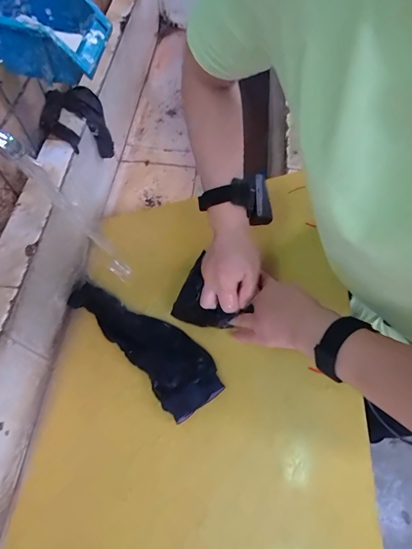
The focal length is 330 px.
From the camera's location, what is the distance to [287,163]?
60.9 cm

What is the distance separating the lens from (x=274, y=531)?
1.196ft

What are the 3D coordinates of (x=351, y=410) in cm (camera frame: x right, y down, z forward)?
(16.8, 15.7, 38.0)

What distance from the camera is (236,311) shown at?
1.500 ft

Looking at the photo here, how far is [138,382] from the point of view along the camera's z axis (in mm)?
511

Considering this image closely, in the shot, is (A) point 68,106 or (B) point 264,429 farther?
(A) point 68,106

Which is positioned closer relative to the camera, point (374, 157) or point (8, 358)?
point (374, 157)

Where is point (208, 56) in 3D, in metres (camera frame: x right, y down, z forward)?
(0.002, -0.235, 0.354)

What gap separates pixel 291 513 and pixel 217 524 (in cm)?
8.7

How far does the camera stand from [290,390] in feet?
1.36

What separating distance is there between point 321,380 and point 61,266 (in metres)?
0.47

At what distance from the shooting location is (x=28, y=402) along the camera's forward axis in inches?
20.69

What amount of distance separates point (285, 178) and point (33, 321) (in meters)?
0.48

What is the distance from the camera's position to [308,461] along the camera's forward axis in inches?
15.06

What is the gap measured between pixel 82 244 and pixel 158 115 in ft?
1.59

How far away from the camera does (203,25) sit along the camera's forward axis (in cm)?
33.6

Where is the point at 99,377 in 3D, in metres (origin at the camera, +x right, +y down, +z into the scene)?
(-0.178, 0.171, 0.549)

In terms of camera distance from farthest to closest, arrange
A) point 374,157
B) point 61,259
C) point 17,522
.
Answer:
1. point 61,259
2. point 17,522
3. point 374,157

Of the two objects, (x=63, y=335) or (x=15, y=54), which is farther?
(x=63, y=335)

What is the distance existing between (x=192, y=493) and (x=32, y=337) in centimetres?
32.8

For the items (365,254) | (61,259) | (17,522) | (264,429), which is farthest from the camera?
(61,259)

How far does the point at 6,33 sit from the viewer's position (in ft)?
1.35

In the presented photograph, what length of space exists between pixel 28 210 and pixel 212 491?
485mm
